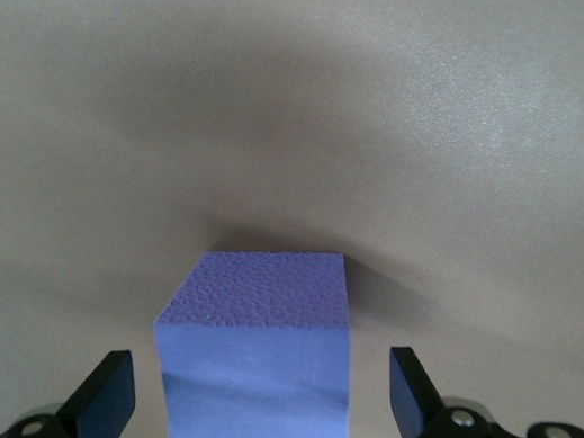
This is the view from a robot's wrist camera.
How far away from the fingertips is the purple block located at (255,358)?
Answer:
Roughly 3.2 cm
